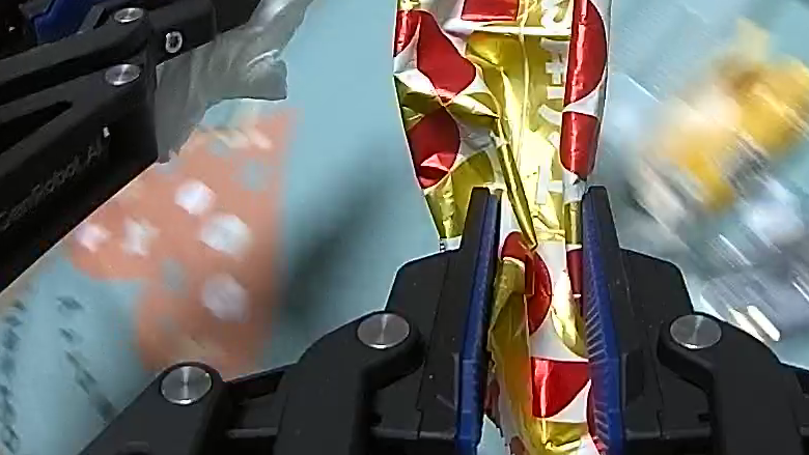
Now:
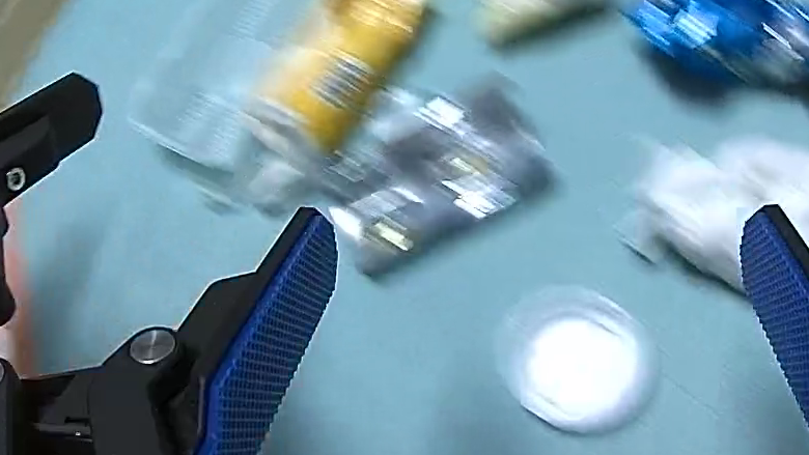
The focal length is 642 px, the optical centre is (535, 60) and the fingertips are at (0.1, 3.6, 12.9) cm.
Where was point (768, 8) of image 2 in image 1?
out of view
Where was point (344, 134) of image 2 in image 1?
[725, 211]
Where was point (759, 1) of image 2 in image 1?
out of view
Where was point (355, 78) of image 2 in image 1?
[753, 161]
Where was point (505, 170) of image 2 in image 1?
out of view
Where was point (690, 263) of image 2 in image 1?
out of view
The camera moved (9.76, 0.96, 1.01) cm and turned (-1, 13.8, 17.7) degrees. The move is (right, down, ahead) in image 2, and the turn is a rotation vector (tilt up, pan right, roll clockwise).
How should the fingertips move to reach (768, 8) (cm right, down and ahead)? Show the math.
In image 1: out of view, so can't triangulate
Depth ≈ 20.8 cm
Right of the camera ≈ 7.9 cm
Down from the camera ≈ -1.7 cm
Offset = (right, down, depth) − fingertips = (7.9, -1.7, 20.8) − (0.1, 3.6, 12.9) = (7.8, -5.3, 7.9) cm
Would the fingertips close on that exact spot? no
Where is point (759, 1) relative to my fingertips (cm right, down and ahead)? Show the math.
In image 1: out of view, so can't triangulate
Depth ≈ 21.1 cm
Right of the camera ≈ 7.7 cm
Down from the camera ≈ -2.0 cm
Offset = (right, down, depth) − fingertips = (7.7, -2.0, 21.1) − (0.1, 3.6, 12.9) = (7.6, -5.6, 8.2) cm
Would the fingertips close on that exact spot? no
